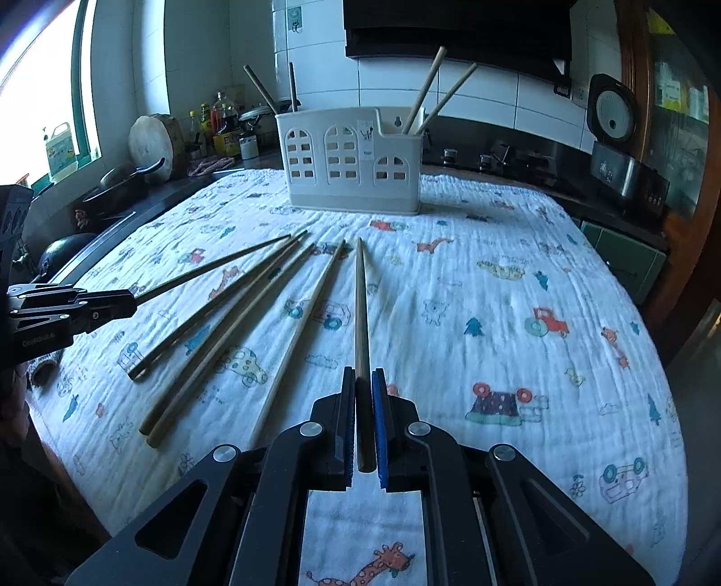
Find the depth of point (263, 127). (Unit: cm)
90.6 cm
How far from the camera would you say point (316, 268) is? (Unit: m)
0.256 m
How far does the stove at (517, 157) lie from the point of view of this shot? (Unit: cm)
69.1 cm
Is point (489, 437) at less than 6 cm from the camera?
no
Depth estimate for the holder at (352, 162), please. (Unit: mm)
316 mm
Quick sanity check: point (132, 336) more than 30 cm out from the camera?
no
